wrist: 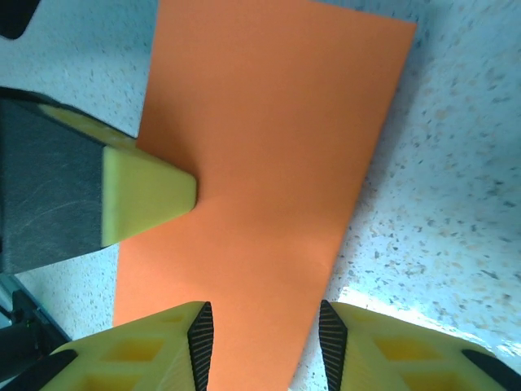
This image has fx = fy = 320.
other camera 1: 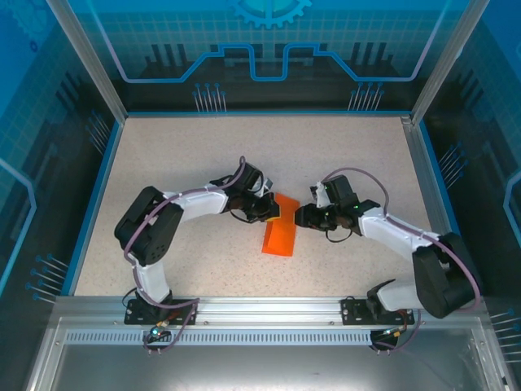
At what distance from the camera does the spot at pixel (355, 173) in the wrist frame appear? About 126 mm.
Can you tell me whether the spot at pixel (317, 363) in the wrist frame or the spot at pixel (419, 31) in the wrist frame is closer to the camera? The spot at pixel (419, 31) in the wrist frame.
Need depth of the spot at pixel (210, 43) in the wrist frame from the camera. About 119 mm.
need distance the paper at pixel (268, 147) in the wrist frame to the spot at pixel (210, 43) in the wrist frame About 45 mm.
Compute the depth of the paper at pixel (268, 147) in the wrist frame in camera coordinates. About 127 mm.
